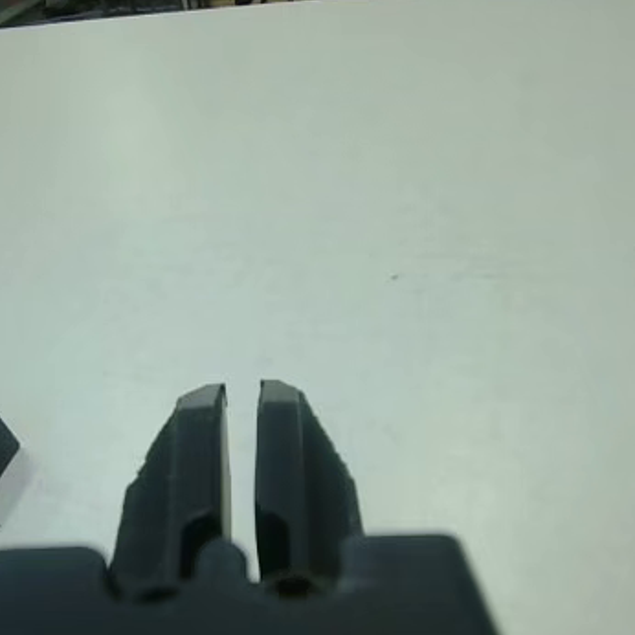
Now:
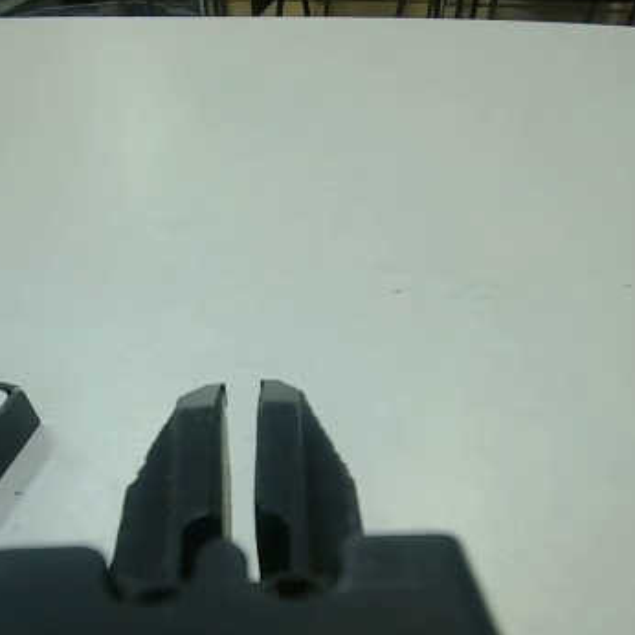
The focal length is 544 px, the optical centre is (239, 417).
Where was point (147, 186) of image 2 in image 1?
[128, 188]
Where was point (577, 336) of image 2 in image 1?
[595, 312]
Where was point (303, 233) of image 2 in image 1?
[292, 224]
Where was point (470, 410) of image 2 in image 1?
[483, 401]
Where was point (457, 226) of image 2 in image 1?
[456, 203]
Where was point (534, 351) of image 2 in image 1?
[549, 331]
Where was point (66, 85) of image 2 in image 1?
[44, 92]
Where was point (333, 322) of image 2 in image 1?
[327, 315]
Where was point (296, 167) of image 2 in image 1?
[281, 156]
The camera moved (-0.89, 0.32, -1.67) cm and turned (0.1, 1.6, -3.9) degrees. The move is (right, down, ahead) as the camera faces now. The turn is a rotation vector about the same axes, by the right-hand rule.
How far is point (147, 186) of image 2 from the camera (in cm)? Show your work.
Match in image 1: (128, 188)
Lens distortion: small
Without the rotation = (128, 188) rotated by (-0.1, -1.6, 3.9) degrees = (128, 180)
Disparity in x = 128 - 147 = -19 px
Pixels from centre = 128 - 239 = -111 px
Depth = (focal length × move right - pixels from centre × move ahead) / disparity = (544 × (-0.89) - (-111) × (-1.67)) / (-19) = (-484.16 - 185.37) / (-19) = -669.53 / (-19) = 35.2 cm
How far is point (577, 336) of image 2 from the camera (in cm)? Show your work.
Match in image 1: (595, 312)
Lens distortion: small
Without the rotation = (595, 312) rotated by (-0.1, -1.6, 3.9) degrees = (580, 338)
Disparity in x = 580 - 577 = 3 px, too small to triangulate
Depth ≈ 23.6 cm
